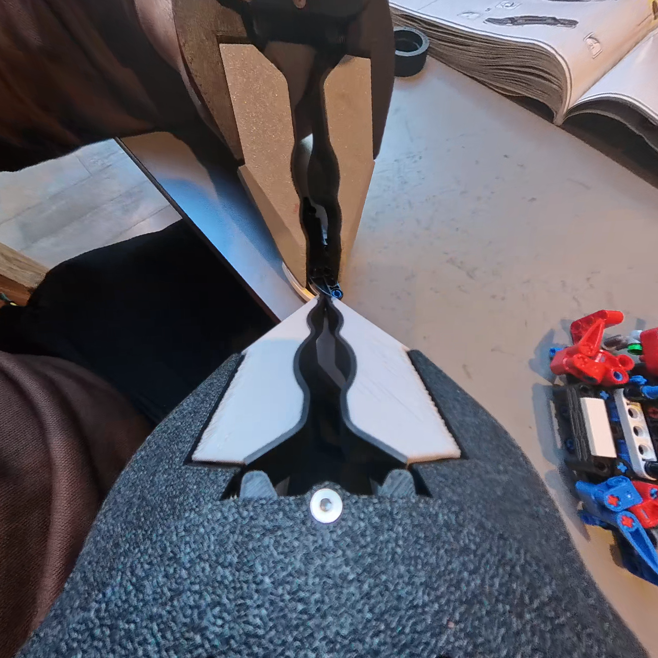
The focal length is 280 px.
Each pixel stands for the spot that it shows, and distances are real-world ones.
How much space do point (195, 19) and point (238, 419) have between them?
142 mm

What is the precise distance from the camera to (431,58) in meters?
0.25

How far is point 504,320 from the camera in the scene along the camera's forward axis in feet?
0.54

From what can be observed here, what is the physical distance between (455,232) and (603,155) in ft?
0.47

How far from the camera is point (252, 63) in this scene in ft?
0.36

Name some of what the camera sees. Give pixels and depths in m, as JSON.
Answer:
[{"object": "open instruction booklet", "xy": [534, 60], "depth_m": 0.205}, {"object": "black tyre", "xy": [409, 51], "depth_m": 0.226}]

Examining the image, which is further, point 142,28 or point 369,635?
point 142,28

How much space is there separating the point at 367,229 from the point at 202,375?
0.19 meters

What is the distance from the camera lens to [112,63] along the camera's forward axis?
175 millimetres

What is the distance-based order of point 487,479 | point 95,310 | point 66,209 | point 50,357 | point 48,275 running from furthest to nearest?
point 66,209 → point 48,275 → point 95,310 → point 50,357 → point 487,479

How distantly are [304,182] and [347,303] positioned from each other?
0.09m

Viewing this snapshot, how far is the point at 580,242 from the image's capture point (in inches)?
7.27

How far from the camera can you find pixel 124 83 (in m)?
0.18

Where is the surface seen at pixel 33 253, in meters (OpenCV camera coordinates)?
(-1.003, -0.258, 0.937)

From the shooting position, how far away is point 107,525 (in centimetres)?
5.2

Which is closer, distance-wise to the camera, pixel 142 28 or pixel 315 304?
pixel 315 304

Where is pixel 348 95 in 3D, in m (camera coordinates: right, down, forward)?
(0.009, -0.108, 0.127)

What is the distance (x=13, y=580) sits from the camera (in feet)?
0.39
